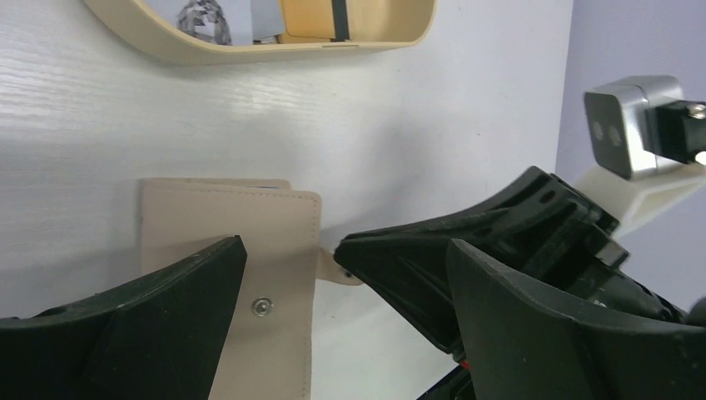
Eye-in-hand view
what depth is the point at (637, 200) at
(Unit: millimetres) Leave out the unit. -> 152
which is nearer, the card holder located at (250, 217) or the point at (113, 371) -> point at (113, 371)
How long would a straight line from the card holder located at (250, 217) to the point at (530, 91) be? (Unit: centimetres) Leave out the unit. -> 48.1
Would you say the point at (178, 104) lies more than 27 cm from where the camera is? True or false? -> False
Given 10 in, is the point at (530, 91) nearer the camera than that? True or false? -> False
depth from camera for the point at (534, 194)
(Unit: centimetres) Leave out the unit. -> 17.6
